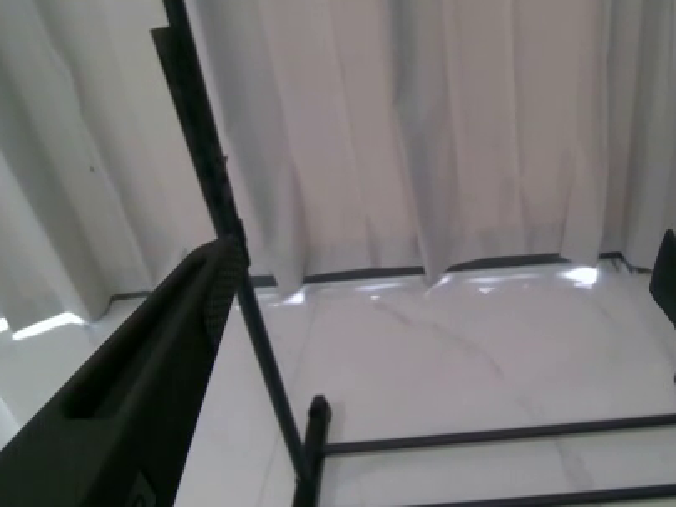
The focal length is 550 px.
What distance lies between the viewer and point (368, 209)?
1358 mm

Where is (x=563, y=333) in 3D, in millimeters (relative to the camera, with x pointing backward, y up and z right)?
(-1150, -179, 502)

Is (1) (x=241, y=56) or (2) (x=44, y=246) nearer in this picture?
(1) (x=241, y=56)

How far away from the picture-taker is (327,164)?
1.309m

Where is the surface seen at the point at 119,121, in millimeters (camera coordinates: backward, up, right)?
(-1333, 307, -499)

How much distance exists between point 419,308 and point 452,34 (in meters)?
0.628

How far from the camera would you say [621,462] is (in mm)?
850

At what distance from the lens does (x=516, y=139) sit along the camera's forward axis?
1212mm

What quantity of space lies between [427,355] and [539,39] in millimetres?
712

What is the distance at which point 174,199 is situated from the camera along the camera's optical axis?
4.741ft

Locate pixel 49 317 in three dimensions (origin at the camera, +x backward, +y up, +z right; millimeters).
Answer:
(-1524, -169, -752)

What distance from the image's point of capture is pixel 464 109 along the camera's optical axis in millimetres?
1203

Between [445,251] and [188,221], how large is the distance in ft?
2.222

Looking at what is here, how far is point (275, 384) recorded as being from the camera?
81.4 cm

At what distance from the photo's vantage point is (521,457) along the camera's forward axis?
90.1cm

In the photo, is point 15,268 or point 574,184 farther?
point 15,268

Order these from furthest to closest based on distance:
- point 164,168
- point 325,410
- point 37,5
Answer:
point 164,168, point 37,5, point 325,410

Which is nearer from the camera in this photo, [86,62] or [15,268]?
[86,62]

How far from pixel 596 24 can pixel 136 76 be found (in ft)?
3.270

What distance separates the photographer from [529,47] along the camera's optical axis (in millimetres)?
1103

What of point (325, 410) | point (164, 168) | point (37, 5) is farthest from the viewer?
point (164, 168)

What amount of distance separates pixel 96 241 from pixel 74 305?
17.4 cm

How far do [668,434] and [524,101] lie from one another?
0.735 meters
